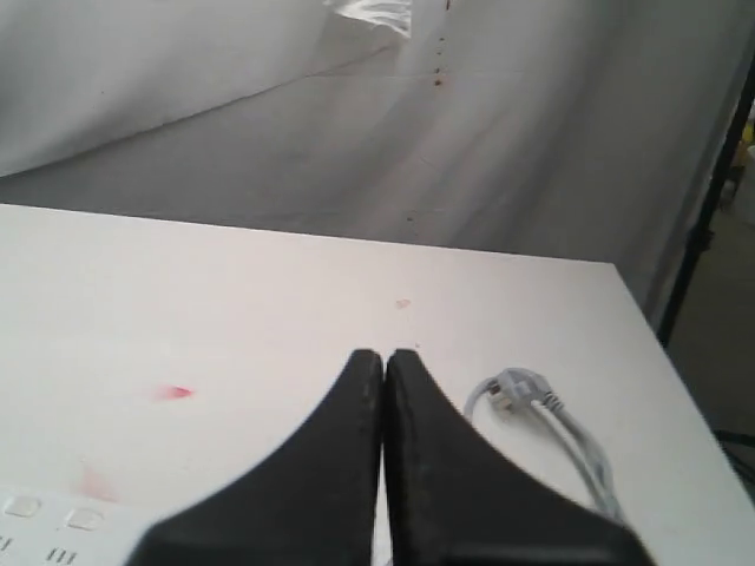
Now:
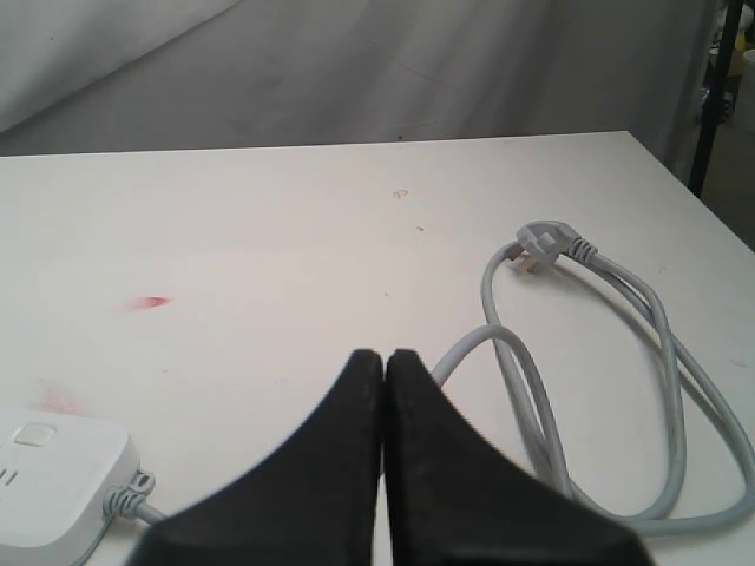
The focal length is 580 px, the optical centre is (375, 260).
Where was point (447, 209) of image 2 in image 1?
[442, 327]
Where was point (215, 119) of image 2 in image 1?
[241, 181]
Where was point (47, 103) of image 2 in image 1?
[89, 147]
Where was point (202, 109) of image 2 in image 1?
[230, 170]
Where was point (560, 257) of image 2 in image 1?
[534, 402]
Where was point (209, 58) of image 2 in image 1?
[244, 128]
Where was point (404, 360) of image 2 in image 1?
on the gripper
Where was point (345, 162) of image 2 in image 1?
[356, 260]
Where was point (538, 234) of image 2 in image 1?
[516, 380]
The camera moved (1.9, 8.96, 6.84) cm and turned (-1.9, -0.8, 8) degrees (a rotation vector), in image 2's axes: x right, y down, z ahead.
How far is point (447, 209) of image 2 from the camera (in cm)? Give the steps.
Same point in image 1: (442, 327)
Lens distortion: small
Without the rotation = (442, 327) rotated by (1.9, 0.8, -8) degrees = (457, 297)
Disparity in y = 297 − 209 = 88 px
Pixels from centre = 297 − 260 = 37 px
Depth = (focal length × move down − pixels from centre × move ahead) / disparity = (580 × 8.96 − 37 × 6.84) / 88 = (5196.8 − 253.08) / 88 = 4943.72 / 88 = 56.2 cm
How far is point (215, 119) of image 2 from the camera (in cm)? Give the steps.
Same point in image 1: (241, 181)
Lens distortion: small
Without the rotation = (241, 181) rotated by (1.9, 0.8, -8) degrees = (238, 181)
Disparity in y = 181 − 119 = 62 px
Pixels from centre = 181 − 260 = -79 px
Depth = (focal length × move down − pixels from centre × move ahead) / disparity = (580 × 8.96 − (-79) × 6.84) / 62 = (5196.8 − (-540.36)) / 62 = 5737.16 / 62 = 92.5 cm
